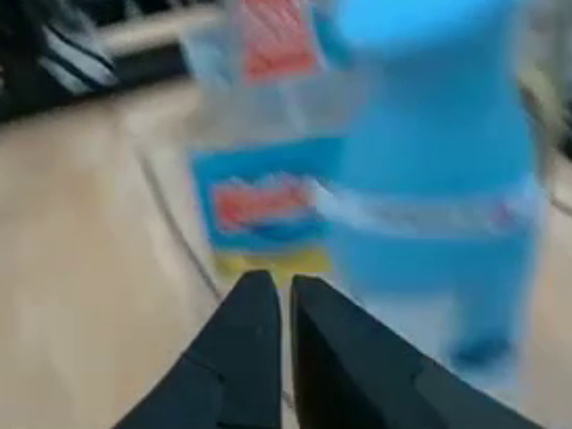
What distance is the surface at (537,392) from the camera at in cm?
34.9 centimetres.
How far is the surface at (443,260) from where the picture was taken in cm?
17.8 centimetres.
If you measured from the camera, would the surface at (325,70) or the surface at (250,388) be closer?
The surface at (250,388).
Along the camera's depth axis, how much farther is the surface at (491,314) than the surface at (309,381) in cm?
10.6 centimetres.
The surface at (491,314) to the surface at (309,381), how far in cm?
11.9 centimetres.
